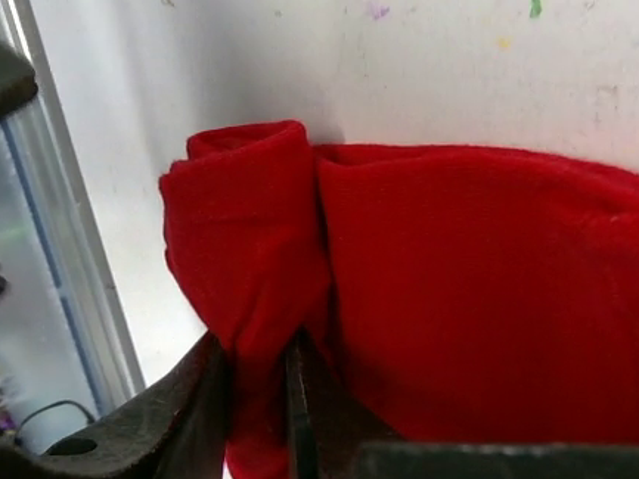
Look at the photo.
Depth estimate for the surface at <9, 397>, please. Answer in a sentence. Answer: The z-distance from the camera to the surface at <9, 397> is 66.8 cm.
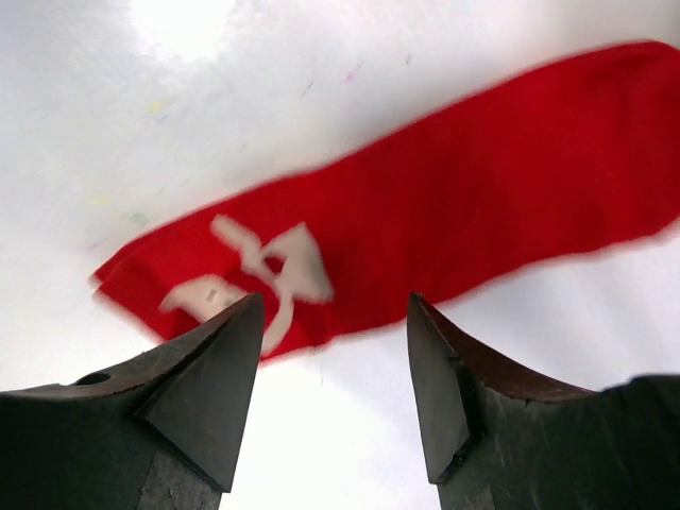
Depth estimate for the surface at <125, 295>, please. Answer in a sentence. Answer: The z-distance from the camera to the surface at <125, 295> is 19.4 cm.
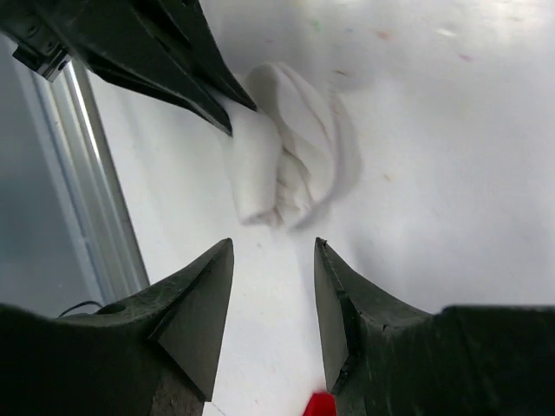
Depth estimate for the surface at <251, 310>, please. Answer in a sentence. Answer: The z-distance from the camera to the surface at <251, 310> is 25.8 cm.
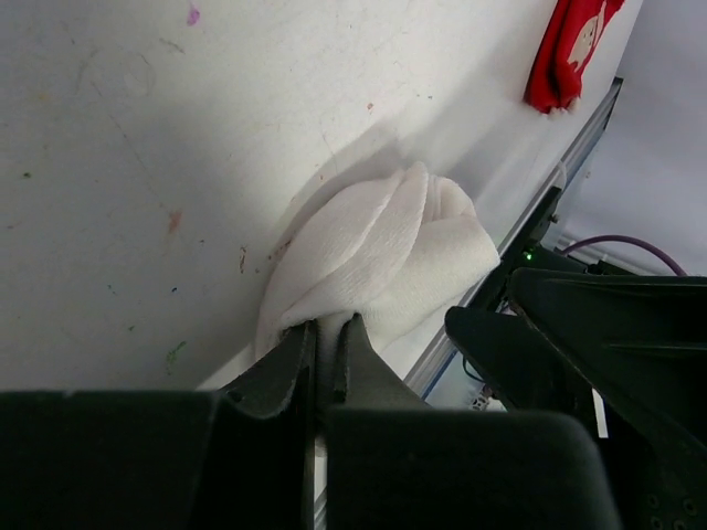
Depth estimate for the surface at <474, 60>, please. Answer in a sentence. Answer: The z-distance from the camera to the surface at <474, 60> is 18.0 cm.
